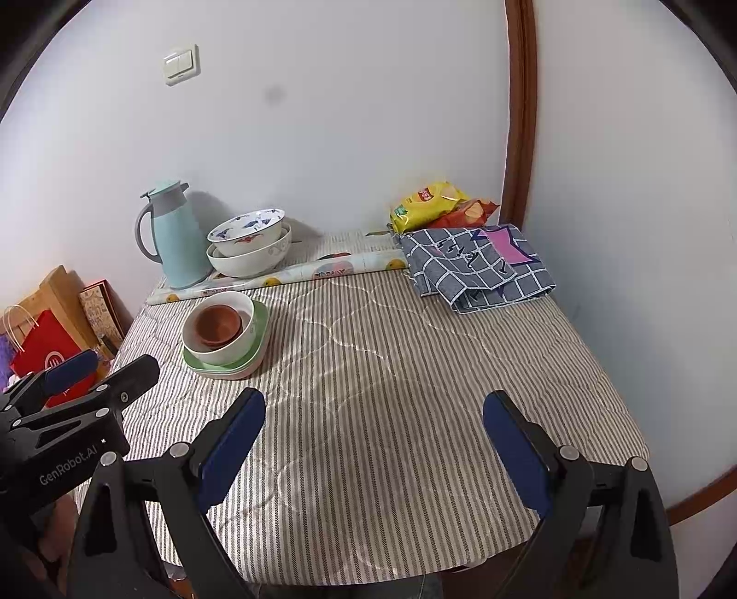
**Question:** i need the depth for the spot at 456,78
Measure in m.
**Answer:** 0.482m.

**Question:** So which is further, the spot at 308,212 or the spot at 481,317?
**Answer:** The spot at 308,212.

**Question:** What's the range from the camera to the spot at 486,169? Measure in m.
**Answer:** 0.649m.

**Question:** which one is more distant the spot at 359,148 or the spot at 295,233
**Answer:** The spot at 295,233.

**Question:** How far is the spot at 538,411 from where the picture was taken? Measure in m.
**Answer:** 0.317m.

